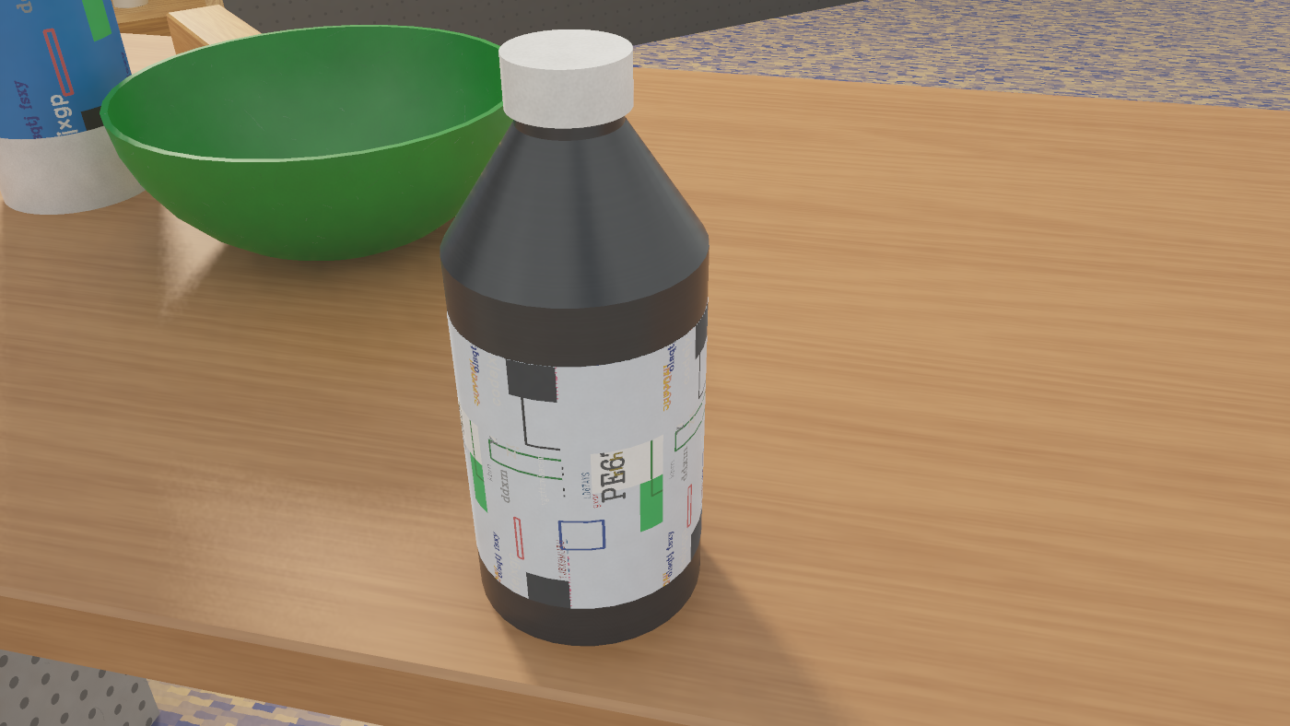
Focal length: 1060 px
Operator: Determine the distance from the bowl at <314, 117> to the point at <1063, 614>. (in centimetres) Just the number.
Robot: 44.4
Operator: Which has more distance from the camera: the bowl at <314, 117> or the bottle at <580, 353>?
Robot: bowl
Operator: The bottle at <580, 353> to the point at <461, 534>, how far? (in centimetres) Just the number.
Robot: 11.6
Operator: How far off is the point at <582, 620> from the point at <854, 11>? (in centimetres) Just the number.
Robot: 403.5
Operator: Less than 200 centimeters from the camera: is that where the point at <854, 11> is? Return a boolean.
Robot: False
